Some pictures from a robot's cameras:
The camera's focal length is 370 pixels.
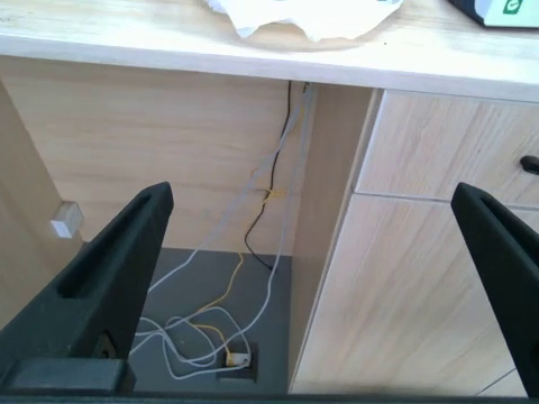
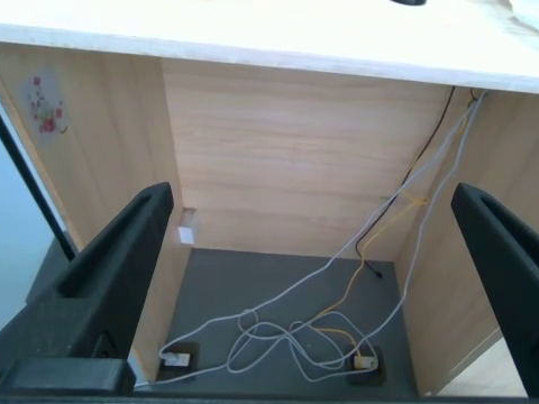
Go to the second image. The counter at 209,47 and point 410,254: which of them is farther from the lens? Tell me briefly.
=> point 410,254
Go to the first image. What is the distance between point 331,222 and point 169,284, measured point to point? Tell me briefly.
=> Estimated: 0.89 m.
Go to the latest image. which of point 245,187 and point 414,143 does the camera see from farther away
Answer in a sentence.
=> Point 245,187 is further.
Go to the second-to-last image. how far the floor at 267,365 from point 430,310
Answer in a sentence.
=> I get 0.64 m.
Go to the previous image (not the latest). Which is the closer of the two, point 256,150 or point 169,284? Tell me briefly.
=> Point 256,150, it seems.
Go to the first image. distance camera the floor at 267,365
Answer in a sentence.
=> That's 1.10 m.
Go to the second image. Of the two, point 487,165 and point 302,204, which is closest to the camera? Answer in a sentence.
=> It looks like point 487,165 is nearer.
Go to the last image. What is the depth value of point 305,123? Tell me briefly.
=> Estimated at 0.97 m.
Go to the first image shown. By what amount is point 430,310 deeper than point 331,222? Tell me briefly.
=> Around 0.09 m deeper.
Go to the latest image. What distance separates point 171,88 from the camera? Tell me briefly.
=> Roughly 0.93 m.
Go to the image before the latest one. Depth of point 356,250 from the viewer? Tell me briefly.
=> Maybe 0.50 m.
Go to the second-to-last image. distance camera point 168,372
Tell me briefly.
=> Around 1.08 m.
